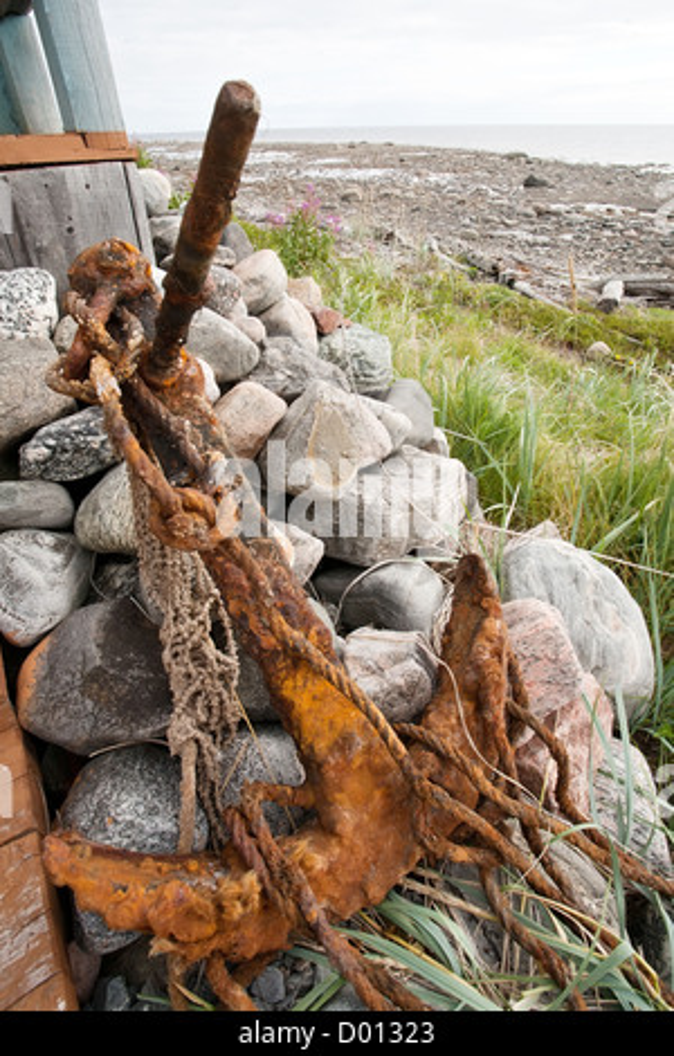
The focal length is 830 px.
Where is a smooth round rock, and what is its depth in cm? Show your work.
Pixel: (587, 612)
Endpoints: (522, 538), (652, 690)
Span in pixels = sqrt((652 - 522)^2 + (690 - 538)^2) = 200 px
Real span: about 41.9 cm
Distance = focal length * real span / span in pixels = 830 * 41.9 / 200 = 173.9 cm
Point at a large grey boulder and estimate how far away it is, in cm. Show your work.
Pixel: (126, 818)
Endpoints: (93, 951), (144, 744)
Span in pixels = sqrt((144 - 93)^2 + (951 - 744)^2) = 213 px
Real span: about 31.7 cm
Distance = focal length * real span / span in pixels = 830 * 31.7 / 213 = 123.5 cm
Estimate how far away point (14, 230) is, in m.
1.73
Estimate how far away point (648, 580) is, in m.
2.00
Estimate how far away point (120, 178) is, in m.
1.84
